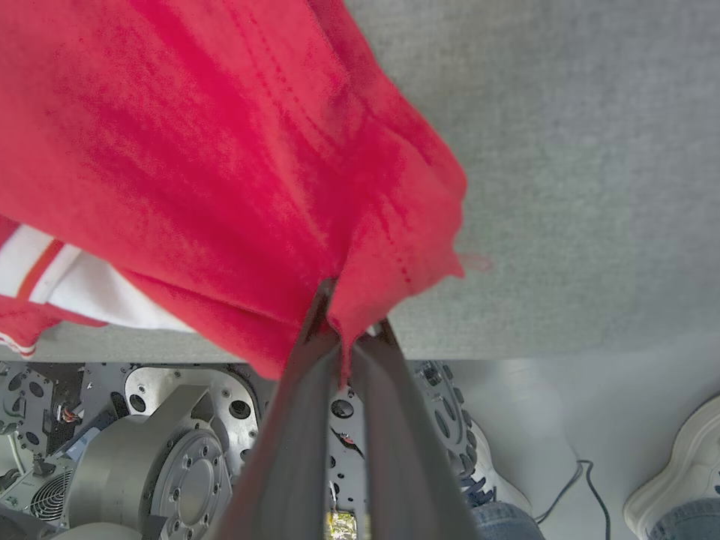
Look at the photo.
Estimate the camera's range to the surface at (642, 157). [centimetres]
Approximately 10 centimetres
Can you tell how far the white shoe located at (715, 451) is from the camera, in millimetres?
Approximately 425 millimetres
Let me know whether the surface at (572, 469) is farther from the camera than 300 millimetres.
Yes
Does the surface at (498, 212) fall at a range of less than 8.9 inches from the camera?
Yes
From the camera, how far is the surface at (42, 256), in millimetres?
Approximately 112 millimetres
